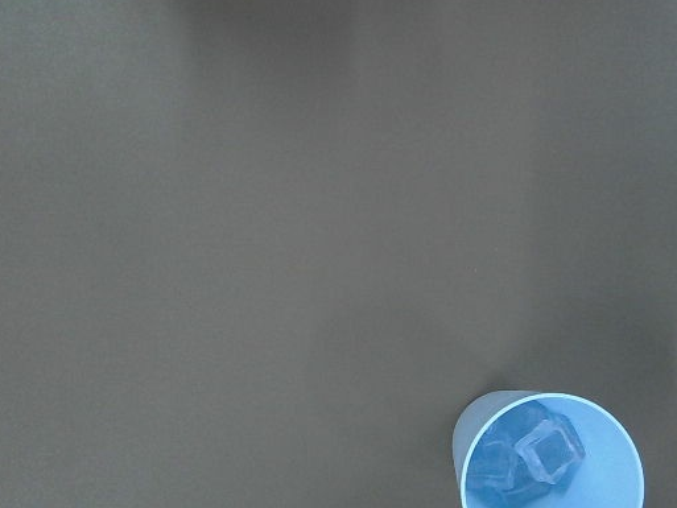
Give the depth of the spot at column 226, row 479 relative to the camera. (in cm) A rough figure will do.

33

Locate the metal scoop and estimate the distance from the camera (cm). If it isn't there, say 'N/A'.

N/A

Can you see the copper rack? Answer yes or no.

no

